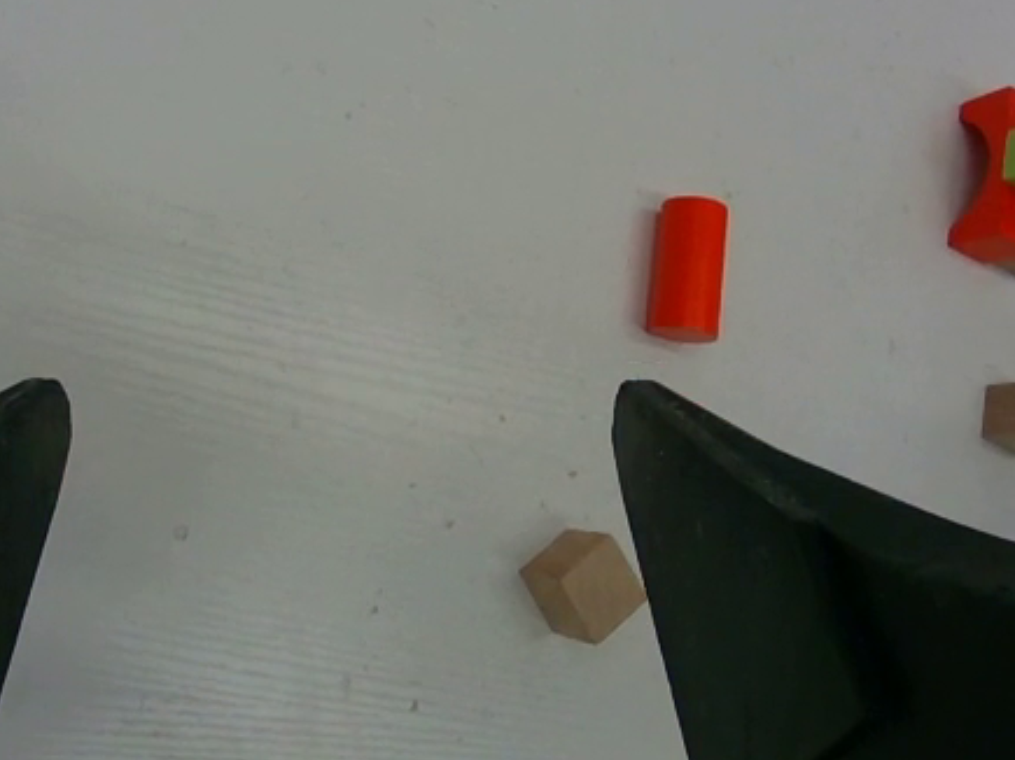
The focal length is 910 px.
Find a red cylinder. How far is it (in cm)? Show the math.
Location: (684, 301)
Edges: (681, 342), (694, 198)
Apparent size = sqrt((694 - 681)**2 + (342 - 198)**2) = 145 px
Physical size ~ 5.3 cm
Distance = focal length * physical size / apparent size = 910 * 5.3 / 145 = 33.3 cm
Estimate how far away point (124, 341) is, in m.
0.266
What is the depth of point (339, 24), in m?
0.313
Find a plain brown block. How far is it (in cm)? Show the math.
Location: (586, 590)
Edges: (548, 544), (618, 626)
Apparent size = sqrt((618 - 548)**2 + (626 - 544)**2) = 108 px
Physical size ~ 3.3 cm
Distance = focal length * physical size / apparent size = 910 * 3.3 / 108 = 27.8 cm
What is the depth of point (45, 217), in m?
0.264
